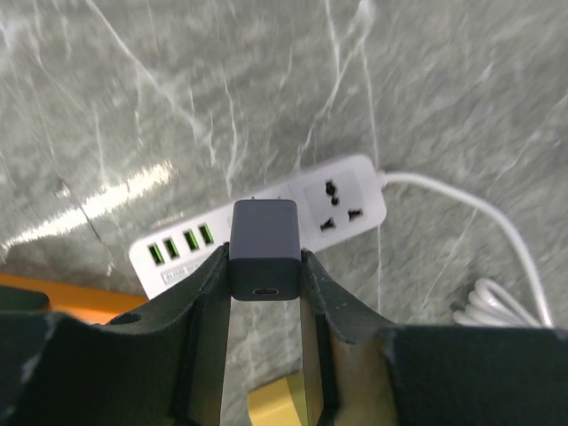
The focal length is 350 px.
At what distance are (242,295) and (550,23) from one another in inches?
12.05

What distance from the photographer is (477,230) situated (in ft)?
0.899

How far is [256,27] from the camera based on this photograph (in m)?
0.225

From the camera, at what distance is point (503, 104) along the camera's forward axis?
0.263m

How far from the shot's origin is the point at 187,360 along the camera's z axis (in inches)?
3.03

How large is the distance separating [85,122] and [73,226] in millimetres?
67

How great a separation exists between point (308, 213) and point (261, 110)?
0.077 meters

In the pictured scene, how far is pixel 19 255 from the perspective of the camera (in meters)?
0.219

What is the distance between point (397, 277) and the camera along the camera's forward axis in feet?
0.878

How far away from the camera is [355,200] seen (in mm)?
221

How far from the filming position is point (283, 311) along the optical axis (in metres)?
0.255

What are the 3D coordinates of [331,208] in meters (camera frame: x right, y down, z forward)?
(0.031, -0.004, 0.219)

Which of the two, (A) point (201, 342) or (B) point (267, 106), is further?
(B) point (267, 106)

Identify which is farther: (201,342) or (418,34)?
(418,34)

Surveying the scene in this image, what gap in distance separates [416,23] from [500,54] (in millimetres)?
71

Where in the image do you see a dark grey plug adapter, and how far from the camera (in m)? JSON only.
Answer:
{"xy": [264, 248], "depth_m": 0.130}

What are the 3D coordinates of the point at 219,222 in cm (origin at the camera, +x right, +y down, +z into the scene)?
(-3.8, 0.4, 20.8)

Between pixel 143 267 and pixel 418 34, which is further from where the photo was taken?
pixel 418 34
